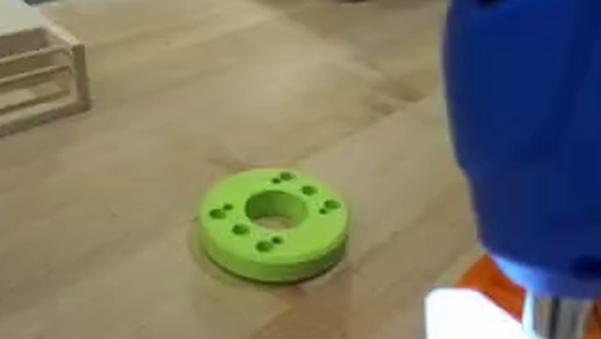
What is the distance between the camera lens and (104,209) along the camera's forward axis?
17.03 inches

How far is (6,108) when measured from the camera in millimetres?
493

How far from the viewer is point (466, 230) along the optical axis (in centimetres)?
44.5

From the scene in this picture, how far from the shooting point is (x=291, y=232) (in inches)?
15.65

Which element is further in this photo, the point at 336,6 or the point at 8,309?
the point at 336,6

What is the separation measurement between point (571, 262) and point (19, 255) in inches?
13.47

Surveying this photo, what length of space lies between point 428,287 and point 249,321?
0.108 metres

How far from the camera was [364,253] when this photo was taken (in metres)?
0.418

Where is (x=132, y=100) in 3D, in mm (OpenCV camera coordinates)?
(-123, -50, 539)

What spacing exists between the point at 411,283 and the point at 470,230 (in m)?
0.071

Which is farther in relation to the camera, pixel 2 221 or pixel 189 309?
pixel 2 221

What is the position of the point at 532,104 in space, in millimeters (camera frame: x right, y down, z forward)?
(38, -11, 109)

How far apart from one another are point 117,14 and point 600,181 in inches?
23.80

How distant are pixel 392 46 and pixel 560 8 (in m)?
0.574

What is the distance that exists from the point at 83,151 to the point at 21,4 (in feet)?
0.425

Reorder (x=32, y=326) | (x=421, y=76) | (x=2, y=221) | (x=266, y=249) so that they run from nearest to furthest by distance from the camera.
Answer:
(x=32, y=326), (x=266, y=249), (x=2, y=221), (x=421, y=76)

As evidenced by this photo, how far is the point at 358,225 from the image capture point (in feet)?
1.443

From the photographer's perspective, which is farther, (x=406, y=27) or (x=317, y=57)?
(x=406, y=27)

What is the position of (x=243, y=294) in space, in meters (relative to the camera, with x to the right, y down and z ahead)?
(-0.030, 0.069, 0.382)

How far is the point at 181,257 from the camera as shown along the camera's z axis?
405mm

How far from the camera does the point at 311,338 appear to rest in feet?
1.182

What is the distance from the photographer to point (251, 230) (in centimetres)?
39.6

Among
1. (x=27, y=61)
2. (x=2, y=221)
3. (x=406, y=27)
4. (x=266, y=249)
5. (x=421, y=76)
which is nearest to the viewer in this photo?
(x=266, y=249)
